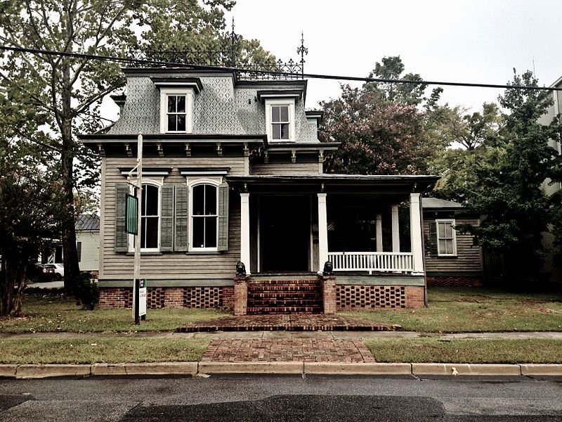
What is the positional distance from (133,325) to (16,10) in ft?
52.5

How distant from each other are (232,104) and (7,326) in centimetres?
998

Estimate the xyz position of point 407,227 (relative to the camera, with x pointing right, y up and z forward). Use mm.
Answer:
(6360, -833, 23250)

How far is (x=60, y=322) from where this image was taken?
1133cm

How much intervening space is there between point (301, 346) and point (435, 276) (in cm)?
1644

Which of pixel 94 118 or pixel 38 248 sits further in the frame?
pixel 94 118

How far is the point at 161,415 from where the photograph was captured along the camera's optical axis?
5117 millimetres

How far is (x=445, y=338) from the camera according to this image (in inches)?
370

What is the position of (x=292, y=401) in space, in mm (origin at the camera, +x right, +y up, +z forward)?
(142, -2337, 5648)

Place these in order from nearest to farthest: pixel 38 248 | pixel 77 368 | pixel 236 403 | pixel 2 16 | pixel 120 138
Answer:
1. pixel 236 403
2. pixel 77 368
3. pixel 38 248
4. pixel 120 138
5. pixel 2 16

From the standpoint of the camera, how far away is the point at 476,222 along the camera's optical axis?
23359 mm

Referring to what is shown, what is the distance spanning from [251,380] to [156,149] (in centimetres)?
1076

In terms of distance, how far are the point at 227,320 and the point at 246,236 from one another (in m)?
3.44

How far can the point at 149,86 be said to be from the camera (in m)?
17.0

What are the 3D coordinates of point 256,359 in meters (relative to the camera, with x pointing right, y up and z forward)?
(-0.40, -2.48, 7.70)

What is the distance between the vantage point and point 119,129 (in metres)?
16.1

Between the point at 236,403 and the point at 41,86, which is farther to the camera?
the point at 41,86

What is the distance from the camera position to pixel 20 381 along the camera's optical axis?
6.88 meters

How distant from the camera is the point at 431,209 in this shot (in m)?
23.0

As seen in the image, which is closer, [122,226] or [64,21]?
[122,226]

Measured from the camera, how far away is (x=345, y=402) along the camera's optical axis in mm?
5625

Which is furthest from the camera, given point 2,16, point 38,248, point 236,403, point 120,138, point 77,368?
point 2,16

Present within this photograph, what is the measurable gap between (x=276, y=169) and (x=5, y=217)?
355 inches
